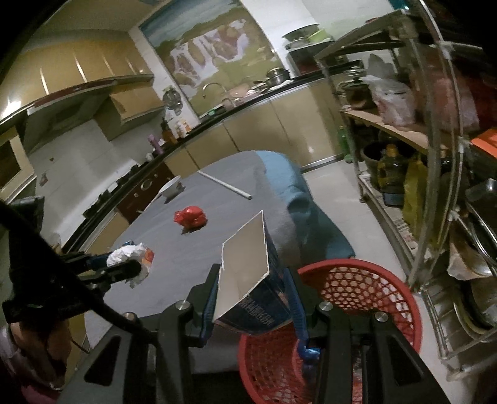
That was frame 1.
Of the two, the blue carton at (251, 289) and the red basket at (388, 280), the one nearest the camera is the blue carton.
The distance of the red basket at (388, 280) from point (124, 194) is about 1172 mm.
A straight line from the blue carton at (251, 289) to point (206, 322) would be 28 mm long.
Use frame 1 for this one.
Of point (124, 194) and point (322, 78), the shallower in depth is point (124, 194).
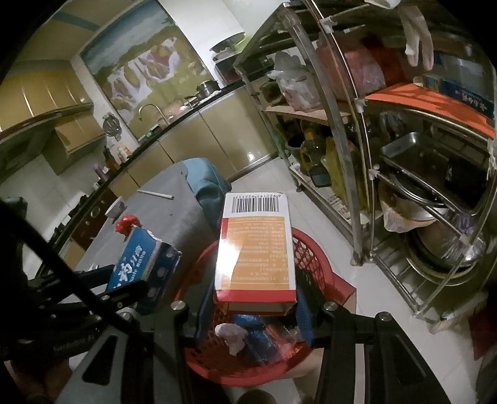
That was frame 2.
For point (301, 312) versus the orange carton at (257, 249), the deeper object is the orange carton at (257, 249).
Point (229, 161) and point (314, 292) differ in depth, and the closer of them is point (314, 292).
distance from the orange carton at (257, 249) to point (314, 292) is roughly 42 mm
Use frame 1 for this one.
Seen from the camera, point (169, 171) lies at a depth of 1303 mm.
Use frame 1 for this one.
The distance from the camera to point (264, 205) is 349 mm.
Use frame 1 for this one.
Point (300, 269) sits 291 mm from the camera.
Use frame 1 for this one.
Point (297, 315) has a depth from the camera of 80 mm.
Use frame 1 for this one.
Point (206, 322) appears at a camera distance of 71 mm.
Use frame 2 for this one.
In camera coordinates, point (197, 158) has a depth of 618 mm.
